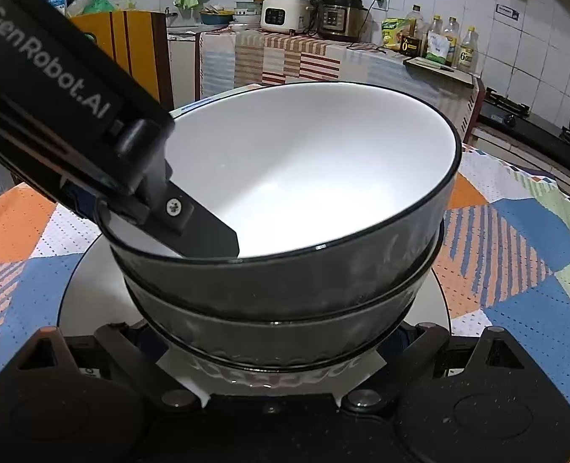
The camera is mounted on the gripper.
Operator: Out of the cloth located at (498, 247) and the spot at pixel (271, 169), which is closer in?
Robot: The spot at pixel (271, 169).
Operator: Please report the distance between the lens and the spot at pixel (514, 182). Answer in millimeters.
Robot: 379 millimeters.
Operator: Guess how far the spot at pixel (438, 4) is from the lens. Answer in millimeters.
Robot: 1076 millimeters.
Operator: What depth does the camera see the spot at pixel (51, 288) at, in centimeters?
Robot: 19.3 centimeters.
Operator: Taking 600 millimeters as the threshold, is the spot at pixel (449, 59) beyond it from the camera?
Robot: Yes.
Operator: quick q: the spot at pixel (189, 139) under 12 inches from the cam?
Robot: Yes.
